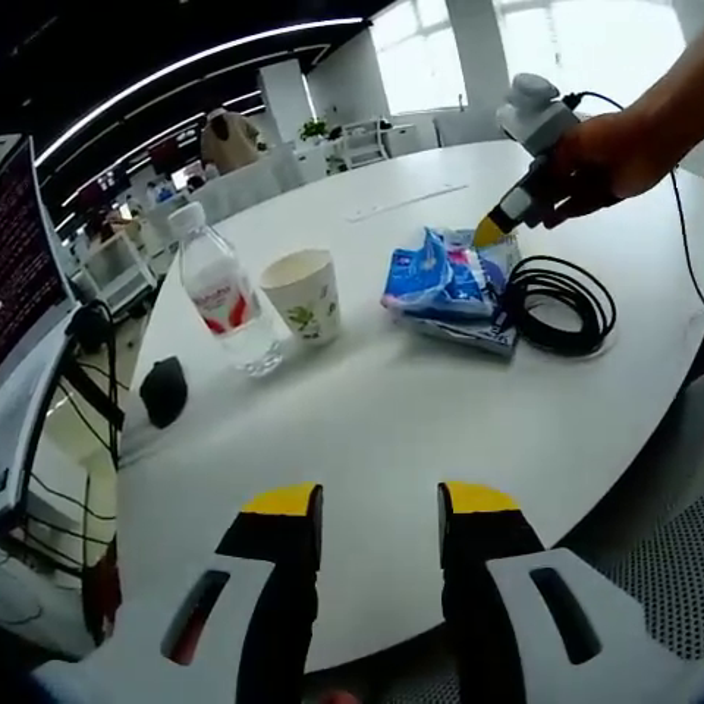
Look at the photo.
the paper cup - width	6.1 centimeters
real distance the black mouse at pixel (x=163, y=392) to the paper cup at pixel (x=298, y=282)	19.6 centimeters
